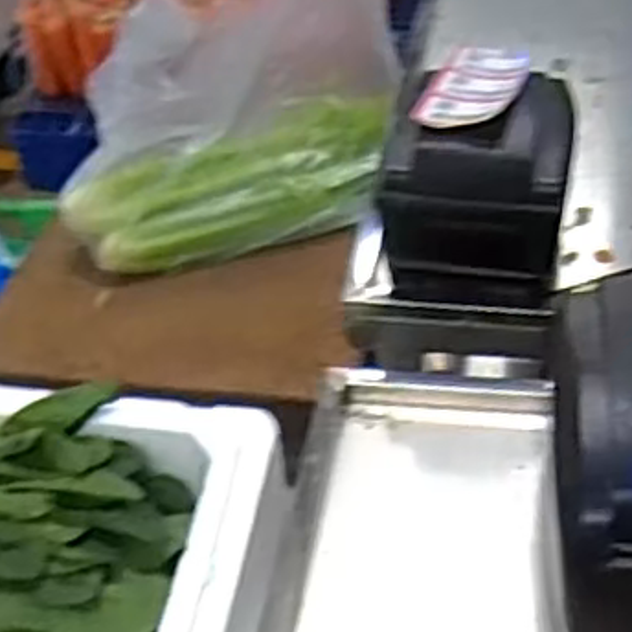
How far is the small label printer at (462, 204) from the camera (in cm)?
89.3
